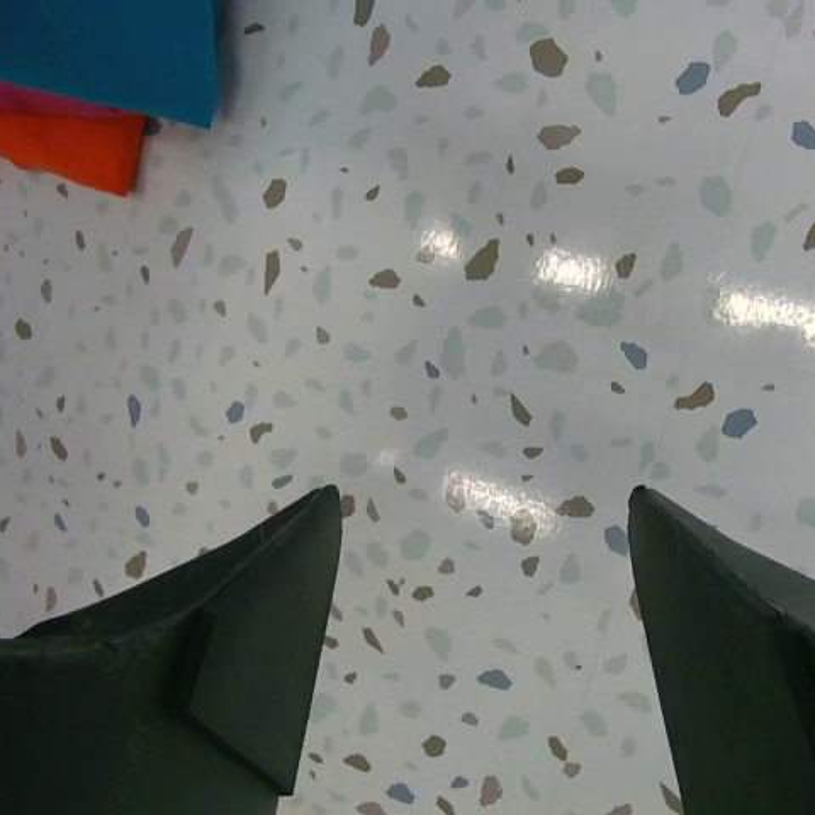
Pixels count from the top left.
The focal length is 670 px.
Looking down the gripper's axis, how far ahead of the tips is the cloth seen at (89, 151)? A rough figure will do.
0.31 m
Where is the cloth seen at (89, 151) left-right relative to the gripper fingers, and how far? A rough figure will do.
left by 0.25 m
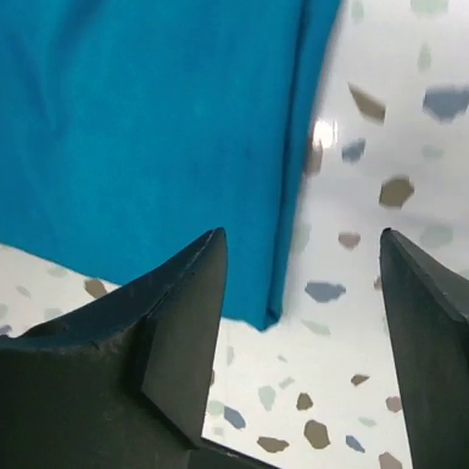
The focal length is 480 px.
Looking down the gripper's axis, how far ahead of the tips is the cloth seen at (139, 27)? A rough figure will do.
0.10 m
Where is the cloth seen at (139, 27) left-right relative to the gripper fingers, and how far? A rough figure will do.
left by 0.07 m
